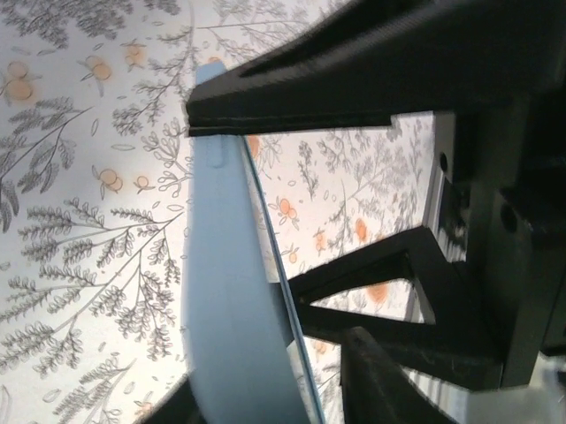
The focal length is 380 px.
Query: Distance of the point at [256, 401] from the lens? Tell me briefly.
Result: Looks like 6.0 cm.
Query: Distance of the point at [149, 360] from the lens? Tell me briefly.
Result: Looks like 21.4 cm.
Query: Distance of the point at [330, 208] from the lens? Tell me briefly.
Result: Looks like 36.0 cm.
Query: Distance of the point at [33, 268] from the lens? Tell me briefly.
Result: Looks like 18.5 cm.
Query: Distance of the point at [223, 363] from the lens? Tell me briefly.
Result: Looks like 6.0 cm.
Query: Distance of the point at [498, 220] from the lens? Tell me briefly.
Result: Looks like 10.2 cm.
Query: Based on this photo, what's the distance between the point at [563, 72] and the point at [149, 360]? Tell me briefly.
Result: Around 22.2 cm, point to point.
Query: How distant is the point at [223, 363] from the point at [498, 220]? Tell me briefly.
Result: Around 8.3 cm, point to point.
